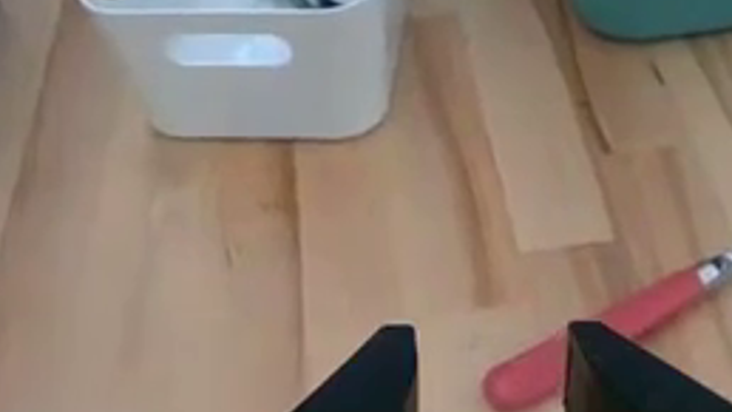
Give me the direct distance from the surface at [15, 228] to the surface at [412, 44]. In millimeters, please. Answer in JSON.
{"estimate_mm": 221}

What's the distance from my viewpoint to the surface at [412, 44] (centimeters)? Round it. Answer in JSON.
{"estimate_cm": 50}

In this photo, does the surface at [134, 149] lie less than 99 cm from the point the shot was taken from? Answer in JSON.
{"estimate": true}

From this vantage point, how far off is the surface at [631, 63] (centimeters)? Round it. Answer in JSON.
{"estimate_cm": 46}

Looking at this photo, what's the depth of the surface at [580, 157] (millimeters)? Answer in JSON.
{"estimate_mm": 424}

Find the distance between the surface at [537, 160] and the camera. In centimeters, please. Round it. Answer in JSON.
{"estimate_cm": 43}

